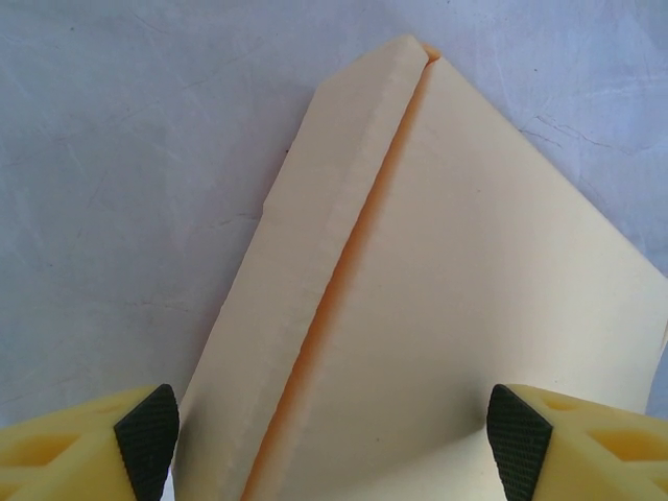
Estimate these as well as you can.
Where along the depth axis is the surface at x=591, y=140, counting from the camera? 17.7 centimeters from the camera.
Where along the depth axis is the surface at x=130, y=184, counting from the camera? 9.6 centimeters from the camera.
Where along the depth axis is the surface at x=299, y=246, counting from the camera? 7.9 centimeters from the camera.
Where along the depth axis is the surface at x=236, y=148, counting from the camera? 10.6 centimeters from the camera.
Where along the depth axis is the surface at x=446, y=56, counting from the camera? 13.2 centimeters from the camera.
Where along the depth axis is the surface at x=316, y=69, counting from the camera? 11.2 centimeters from the camera.
